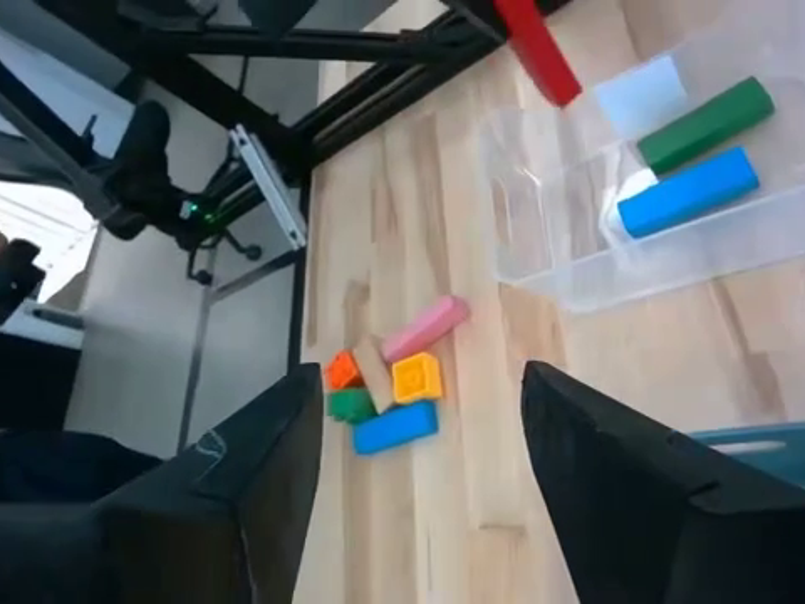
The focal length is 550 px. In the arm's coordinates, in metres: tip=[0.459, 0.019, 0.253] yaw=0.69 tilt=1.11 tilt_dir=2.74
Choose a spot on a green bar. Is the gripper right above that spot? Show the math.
Green bar: pixel (742, 106)
Going straight down, the gripper lands at: (751, 537)
Gap right in the picture: about 0.077 m
Gap up in the picture: about 0.231 m
Picture right, in the arm's axes = (cos(yaw), sin(yaw)) = (cos(0.69), sin(0.69)) = (0.771, 0.637)
Picture up, in the arm's axes = (-sin(yaw), cos(yaw)) = (-0.637, 0.771)
Move = gap right * picture right + gap up * picture up = 0.077 * (0.771, 0.637) + 0.231 * (-0.637, 0.771) = (-0.088, 0.227) m
Target = tip + move = (0.459, 0.019) + (-0.088, 0.227) = (0.371, 0.246) m
Distance to move = sqrt((-0.088)^2 + 0.227^2) = 0.243 m
Lined up (within 0.02 m)? 0.243 >= 0.02, so no
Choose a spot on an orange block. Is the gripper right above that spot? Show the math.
Orange block: pixel (416, 371)
Going straight down, the gripper lands at: (751, 537)
Gap right in the picture: about -0.183 m
Gap up in the picture: about 0.135 m
Picture right, in the arm's axes = (cos(yaw), sin(yaw)) = (cos(0.69), sin(0.69)) = (0.771, 0.637)
Picture up, in the arm's axes = (-sin(yaw), cos(yaw)) = (-0.637, 0.771)
Move = gap right * picture right + gap up * picture up = -0.183 * (0.771, 0.637) + 0.135 * (-0.637, 0.771) = (-0.227, -0.012) m
Target = tip + move = (0.459, 0.019) + (-0.227, -0.012) = (0.232, 0.007) m
Distance to move = sqrt((-0.227)^2 + (-0.012)^2) = 0.227 m
Lined up (within 0.02 m)? 0.227 >= 0.02, so no
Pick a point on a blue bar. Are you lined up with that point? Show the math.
Blue bar: pixel (715, 182)
Going straight down, the gripper lands at: (751, 537)
Gap right in the picture: about 0.048 m (measured parallel to the ground, though from here the point appears left of the landing spot)
Gap up in the picture: about 0.189 m
Picture right, in the arm's axes = (cos(yaw), sin(yaw)) = (cos(0.69), sin(0.69)) = (0.771, 0.637)
Picture up, in the arm's axes = (-sin(yaw), cos(yaw)) = (-0.637, 0.771)
Move = gap right * picture right + gap up * picture up = 0.048 * (0.771, 0.637) + 0.189 * (-0.637, 0.771) = (-0.083, 0.176) m
Target = tip + move = (0.459, 0.019) + (-0.083, 0.176) = (0.376, 0.195) m
Distance to move = sqrt((-0.083)^2 + 0.176^2) = 0.195 m
Lined up (within 0.02 m)? 0.195 >= 0.02, so no
